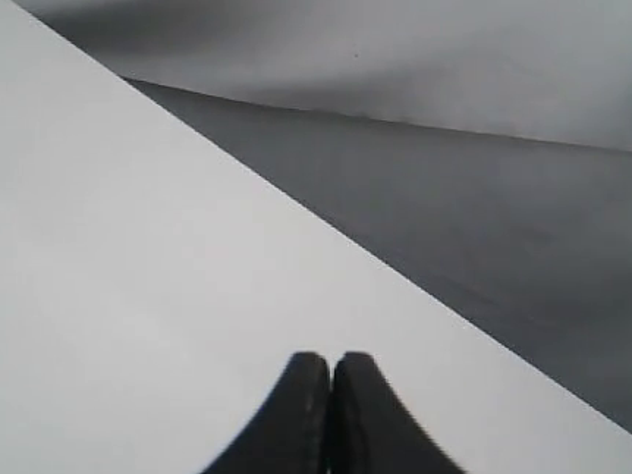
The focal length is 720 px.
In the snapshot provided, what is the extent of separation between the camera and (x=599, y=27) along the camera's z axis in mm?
699

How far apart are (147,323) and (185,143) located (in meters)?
0.236

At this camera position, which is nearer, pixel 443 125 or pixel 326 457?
pixel 326 457

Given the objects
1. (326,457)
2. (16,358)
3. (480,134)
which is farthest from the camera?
(480,134)

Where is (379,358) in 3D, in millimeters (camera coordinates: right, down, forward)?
(46, 90, 531)

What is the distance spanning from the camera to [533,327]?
2.737 feet

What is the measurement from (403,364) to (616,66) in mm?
381

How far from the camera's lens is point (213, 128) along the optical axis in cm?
95.8

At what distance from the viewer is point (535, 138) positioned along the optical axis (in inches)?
29.95

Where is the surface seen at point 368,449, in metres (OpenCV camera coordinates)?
(0.006, 0.025, 0.084)

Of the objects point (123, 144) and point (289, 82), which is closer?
point (123, 144)

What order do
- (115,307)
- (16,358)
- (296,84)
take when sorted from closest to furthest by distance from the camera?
(16,358), (115,307), (296,84)

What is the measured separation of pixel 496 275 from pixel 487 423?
336mm

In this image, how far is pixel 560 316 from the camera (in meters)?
0.814

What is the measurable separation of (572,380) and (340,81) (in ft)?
1.438

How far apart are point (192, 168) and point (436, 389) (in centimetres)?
28.2

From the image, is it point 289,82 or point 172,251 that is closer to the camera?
point 172,251

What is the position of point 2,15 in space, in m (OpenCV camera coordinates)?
(-0.309, -0.218, 0.722)

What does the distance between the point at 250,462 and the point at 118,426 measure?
13.95 inches

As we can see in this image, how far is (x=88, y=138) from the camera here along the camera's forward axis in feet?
2.007

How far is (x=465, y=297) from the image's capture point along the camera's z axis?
861mm

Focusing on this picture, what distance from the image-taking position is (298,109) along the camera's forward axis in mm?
889

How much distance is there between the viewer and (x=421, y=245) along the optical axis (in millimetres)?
866
